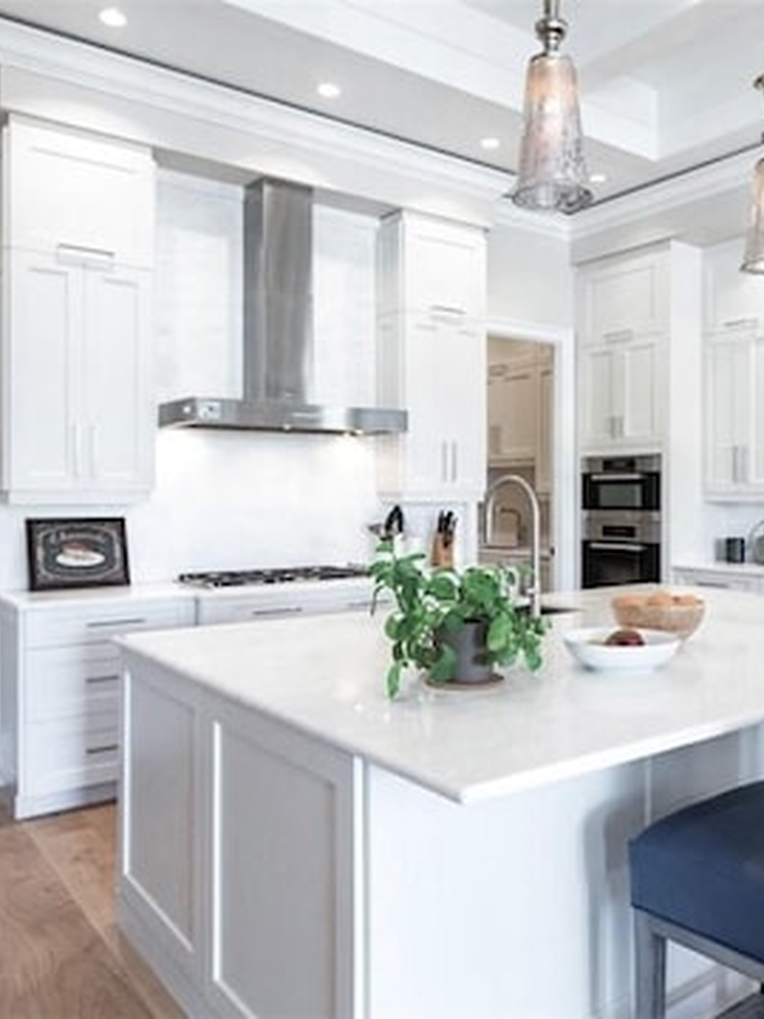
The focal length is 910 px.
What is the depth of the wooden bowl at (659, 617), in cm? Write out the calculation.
Edge pixels: (611, 602), (703, 618)
Real size ~ 23.3 cm
Size in pixels = sqrt((703 - 611)**2 + (618 - 602)**2) = 93 px
Distance = focal length * real size / size in pixels = 910 * 23.3 / 93 = 228.0 cm
